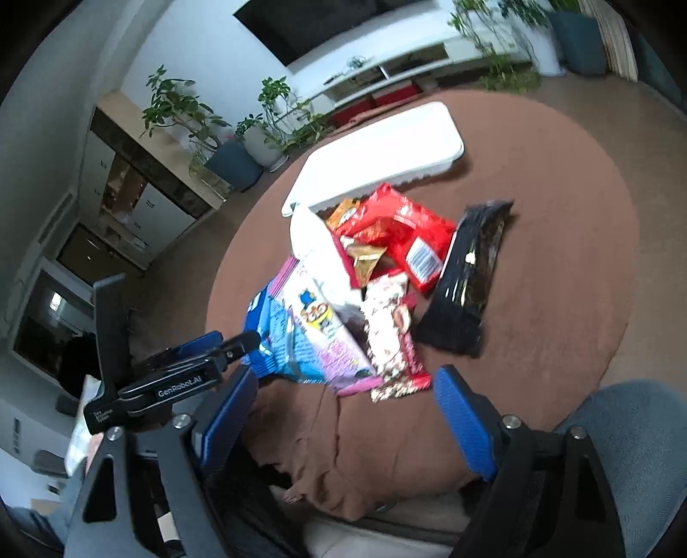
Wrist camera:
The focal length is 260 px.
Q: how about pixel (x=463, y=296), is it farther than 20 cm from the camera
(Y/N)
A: N
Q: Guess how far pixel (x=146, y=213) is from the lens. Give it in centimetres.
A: I'd estimate 282.9 cm.
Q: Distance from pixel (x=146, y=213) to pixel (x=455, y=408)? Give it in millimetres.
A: My estimate is 4125 mm.
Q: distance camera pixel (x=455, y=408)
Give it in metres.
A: Somewhere near 0.090 m.
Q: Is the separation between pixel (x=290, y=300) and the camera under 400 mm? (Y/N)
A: Y
